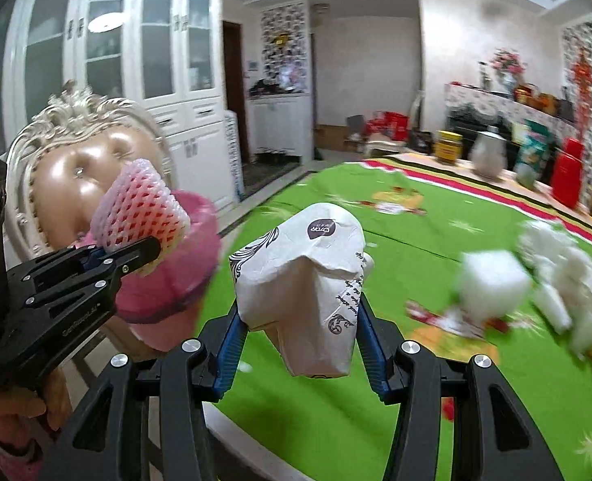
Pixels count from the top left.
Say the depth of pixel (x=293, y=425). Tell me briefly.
The z-distance from the camera to pixel (x=293, y=425) is 0.15 meters.
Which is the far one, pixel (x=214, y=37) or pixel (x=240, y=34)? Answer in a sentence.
Between pixel (x=214, y=37) and pixel (x=240, y=34), the more distant from the lens is pixel (x=240, y=34).
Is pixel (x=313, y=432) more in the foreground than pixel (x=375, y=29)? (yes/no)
yes
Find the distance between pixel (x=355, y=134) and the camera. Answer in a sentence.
From where the picture was taken, pixel (x=355, y=134) is about 3.80 meters away.
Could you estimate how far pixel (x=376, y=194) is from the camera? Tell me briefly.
The scene depth at pixel (x=376, y=194) is 0.49 meters.
